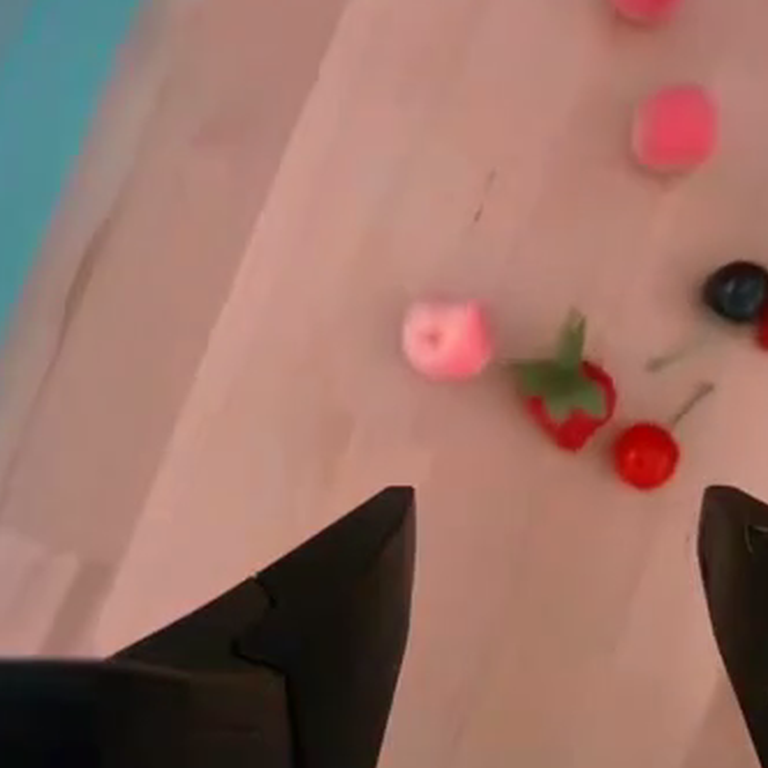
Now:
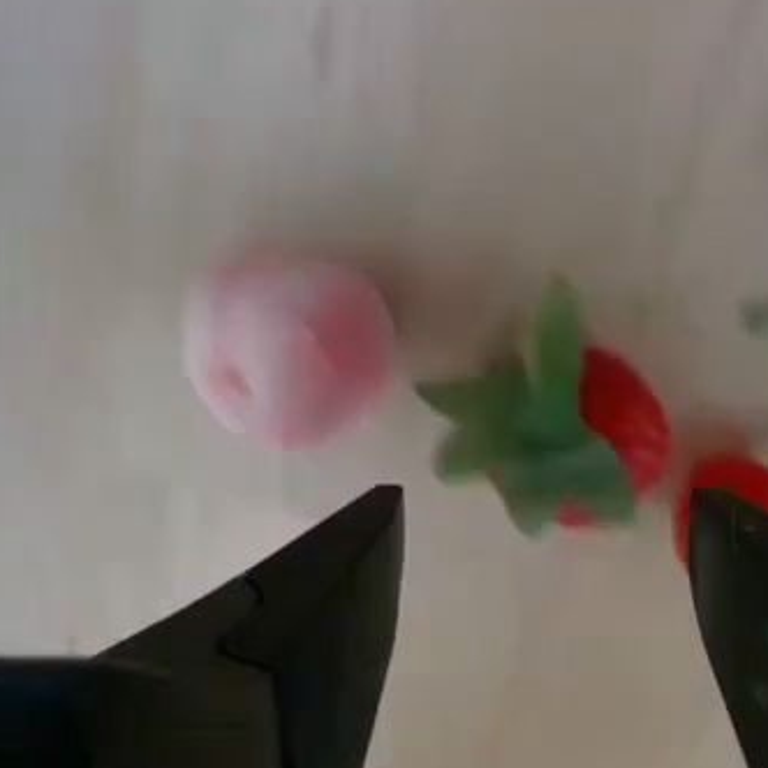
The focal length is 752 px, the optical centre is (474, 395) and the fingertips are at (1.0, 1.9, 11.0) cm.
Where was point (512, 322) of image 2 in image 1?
[545, 345]
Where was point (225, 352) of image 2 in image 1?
[431, 326]
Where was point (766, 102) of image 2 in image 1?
[654, 264]
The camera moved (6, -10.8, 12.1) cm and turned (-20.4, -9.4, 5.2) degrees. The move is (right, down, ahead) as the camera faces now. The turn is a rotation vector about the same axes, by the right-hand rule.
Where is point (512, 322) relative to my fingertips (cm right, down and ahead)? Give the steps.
Same point in image 1: (545, 345)
Lens distortion: small
With the camera's turn undone = (545, 345) rotated by (20.4, 9.4, -5.2) degrees = (668, 37)
Disparity in y = 37 − 322 = -285 px
Pixels from centre = 37 − 395 = -358 px
Depth = (focal length × move down − pixels from centre × move ahead) ÷ disparity = (752 × (-10.8) − (-358) × 12.1) ÷ (-285) = (-8121.6 − (-4331.8)) ÷ (-285) = -3789.8 ÷ (-285) = 13.3 cm
Right of the camera = (x − centre x) × depth ÷ focal length = (512 − 474) × 13.3 ÷ 752 = 0.7 cm
Down from the camera = (y − centre y) × depth ÷ focal length = (322 − 395) × 13.3 ÷ 752 = -1.3 cm
From the fingertips = (right, down, depth) − fingertips = (0.7, -1.3, 13.3) − (1.0, 1.9, 11.0) = (-0.3, -3.2, 2.3) cm
Between the fingers? no
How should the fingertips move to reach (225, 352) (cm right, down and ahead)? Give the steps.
Same point in image 1: (431, 326)
Lens distortion: small
With the camera's turn undone = (431, 326) rotated by (20.4, 9.4, -5.2) degrees = (538, 32)
Disparity in y = 32 − 352 = -320 px
Pixels from centre = 32 − 395 = -363 px
Depth = (focal length × move down − pixels from centre × move ahead) ÷ disparity = (752 × (-10.8) − (-363) × 12.1) ÷ (-320) = (-8121.6 − (-4392.3)) ÷ (-320) = -3729.3 ÷ (-320) = 11.7 cm
Right of the camera = (x − centre x) × depth ÷ focal length = (225 − 474) × 11.7 ÷ 752 = -3.9 cm
Down from the camera = (y − centre y) × depth ÷ focal length = (352 − 395) × 11.7 ÷ 752 = -0.7 cm
From the fingertips = (right, down, depth) − fingertips = (-3.9, -0.7, 11.7) − (1.0, 1.9, 11.0) = (-4.9, -2.6, 0.7) cm
Between the fingers? no
